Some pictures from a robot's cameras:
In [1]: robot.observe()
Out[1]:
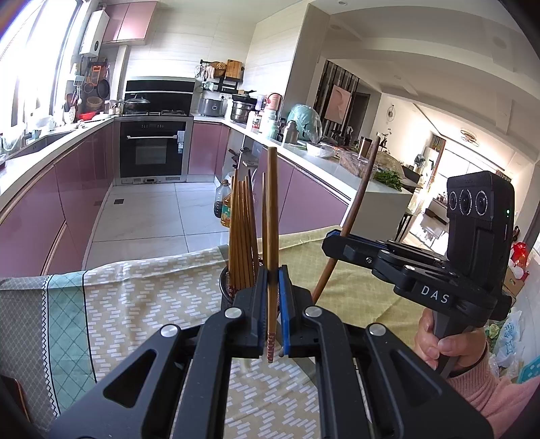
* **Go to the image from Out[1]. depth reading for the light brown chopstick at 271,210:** 0.11 meters
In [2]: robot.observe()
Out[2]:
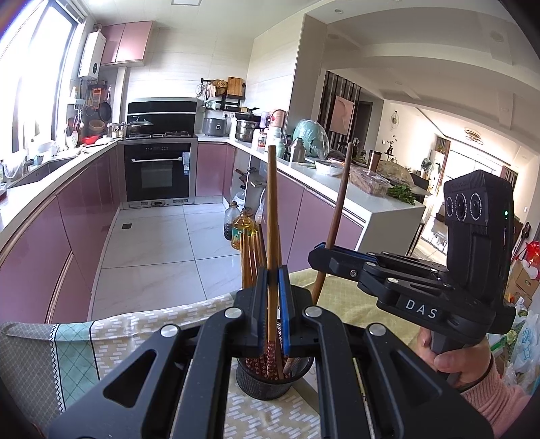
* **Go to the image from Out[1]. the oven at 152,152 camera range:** 1.91 meters
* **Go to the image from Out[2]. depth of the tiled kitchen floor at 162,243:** 1.58 meters
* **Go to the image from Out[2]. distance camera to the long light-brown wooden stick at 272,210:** 0.12 meters
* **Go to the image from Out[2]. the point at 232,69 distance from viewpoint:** 2.23 meters
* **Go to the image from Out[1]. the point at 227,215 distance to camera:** 1.69 meters
